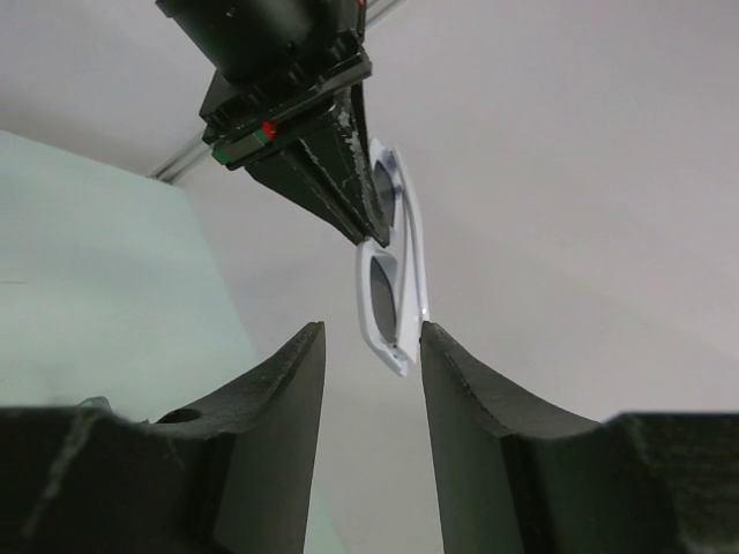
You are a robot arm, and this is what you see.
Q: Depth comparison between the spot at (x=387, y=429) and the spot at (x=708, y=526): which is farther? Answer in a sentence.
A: Of the spot at (x=387, y=429) and the spot at (x=708, y=526), the more remote from the camera is the spot at (x=387, y=429).
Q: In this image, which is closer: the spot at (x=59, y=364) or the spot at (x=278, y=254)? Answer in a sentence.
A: Of the spot at (x=278, y=254) and the spot at (x=59, y=364), the one nearer the lens is the spot at (x=59, y=364).
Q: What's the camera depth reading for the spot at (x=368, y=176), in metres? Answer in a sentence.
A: The z-distance from the camera to the spot at (x=368, y=176) is 0.228 metres.
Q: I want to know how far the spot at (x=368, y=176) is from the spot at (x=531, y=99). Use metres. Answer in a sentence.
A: The distance of the spot at (x=368, y=176) from the spot at (x=531, y=99) is about 0.570 metres.
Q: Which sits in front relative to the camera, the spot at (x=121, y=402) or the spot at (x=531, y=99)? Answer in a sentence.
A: Comparing how far the spot at (x=121, y=402) and the spot at (x=531, y=99) are from the camera, the nearer is the spot at (x=121, y=402).
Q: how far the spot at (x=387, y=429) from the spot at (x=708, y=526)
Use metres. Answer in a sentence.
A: Between the spot at (x=387, y=429) and the spot at (x=708, y=526), the distance is 0.762 metres.
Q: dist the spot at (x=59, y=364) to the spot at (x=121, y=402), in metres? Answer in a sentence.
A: Measured point to point, the spot at (x=59, y=364) and the spot at (x=121, y=402) are 0.083 metres apart.
